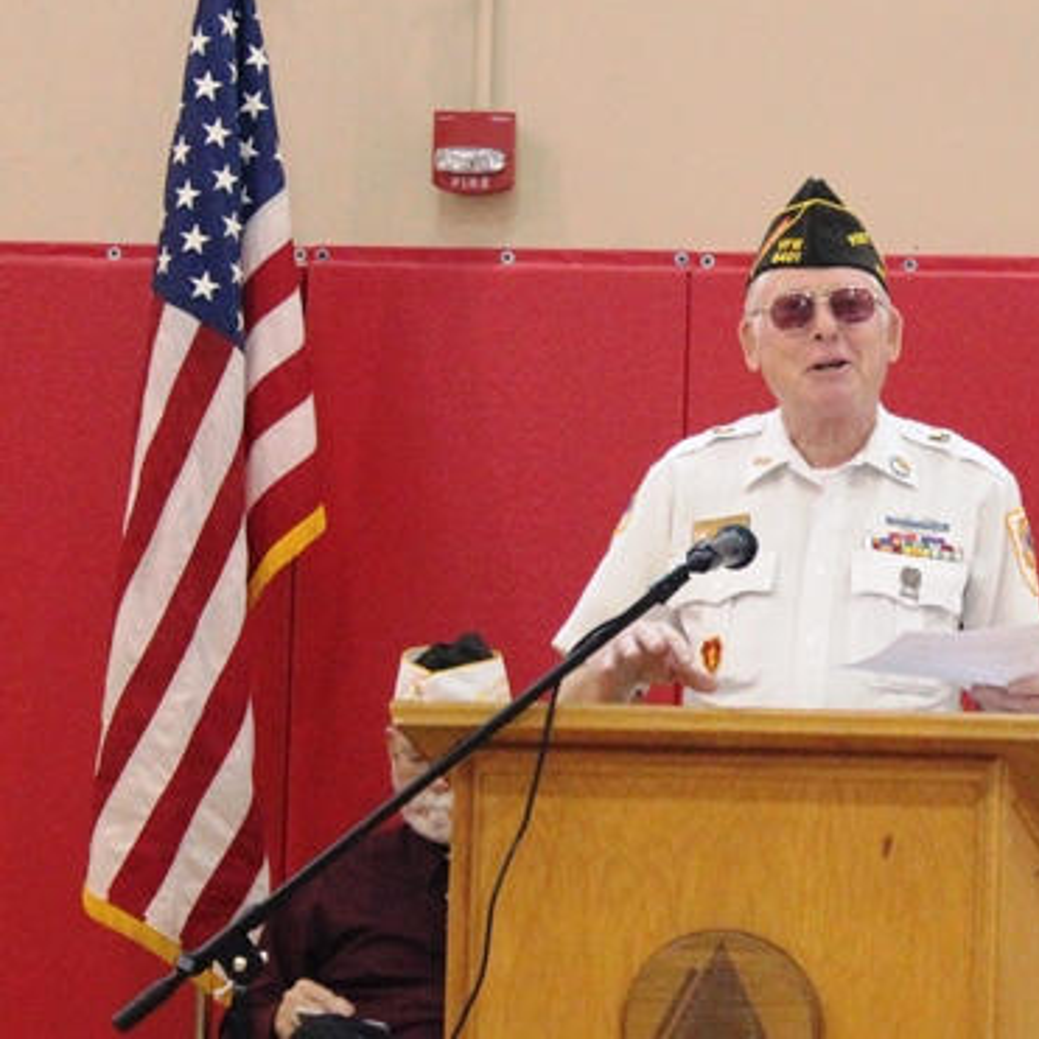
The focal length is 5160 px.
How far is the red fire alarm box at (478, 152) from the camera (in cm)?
989.1
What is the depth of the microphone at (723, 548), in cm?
507.8
